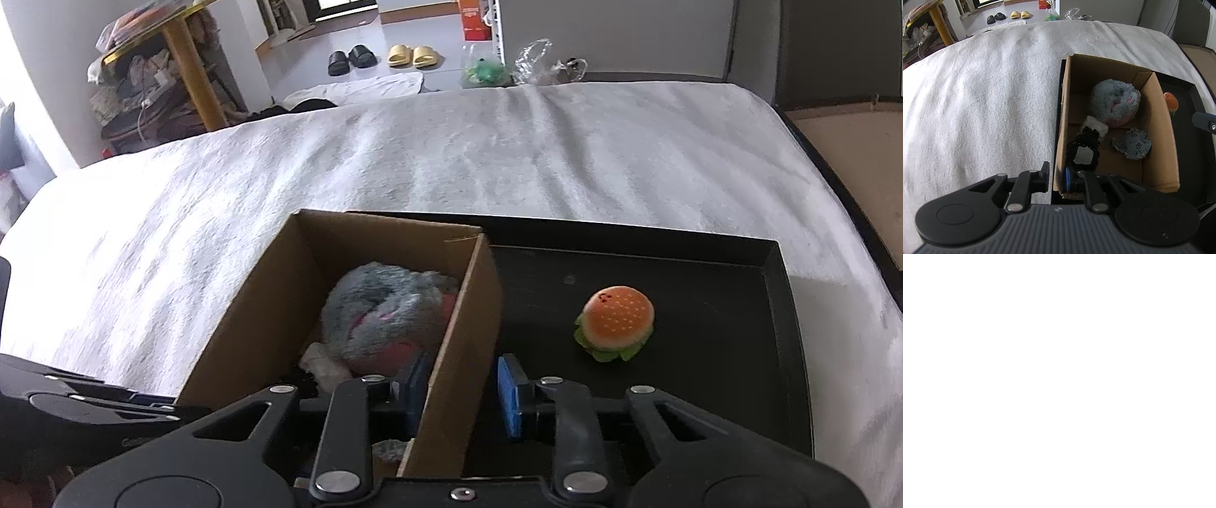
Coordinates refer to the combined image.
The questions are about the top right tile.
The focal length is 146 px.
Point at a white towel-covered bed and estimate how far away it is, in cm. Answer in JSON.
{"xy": [981, 101], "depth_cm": 27.3}
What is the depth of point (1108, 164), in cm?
20.4
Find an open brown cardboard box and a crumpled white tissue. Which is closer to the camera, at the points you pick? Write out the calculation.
Open brown cardboard box: pixel (1157, 124), depth ≈ 17.4 cm
Crumpled white tissue: pixel (1095, 124), depth ≈ 19.6 cm
Depths: 17.4 < 19.6
Closer: open brown cardboard box
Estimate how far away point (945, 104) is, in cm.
28.2
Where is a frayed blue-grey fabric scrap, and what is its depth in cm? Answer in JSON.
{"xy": [1132, 145], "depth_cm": 19.4}
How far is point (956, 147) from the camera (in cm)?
22.9
